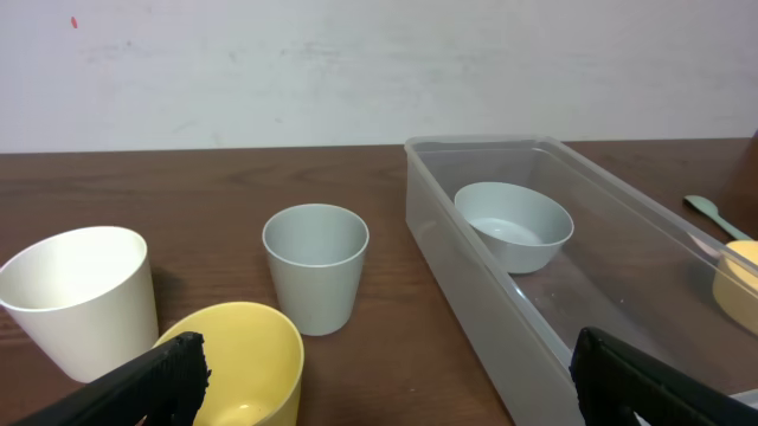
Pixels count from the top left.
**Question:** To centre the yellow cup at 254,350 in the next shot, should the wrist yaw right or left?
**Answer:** Left.

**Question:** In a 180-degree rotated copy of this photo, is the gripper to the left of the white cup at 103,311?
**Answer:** Yes.

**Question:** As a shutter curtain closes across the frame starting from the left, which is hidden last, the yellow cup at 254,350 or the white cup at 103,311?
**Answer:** The yellow cup.

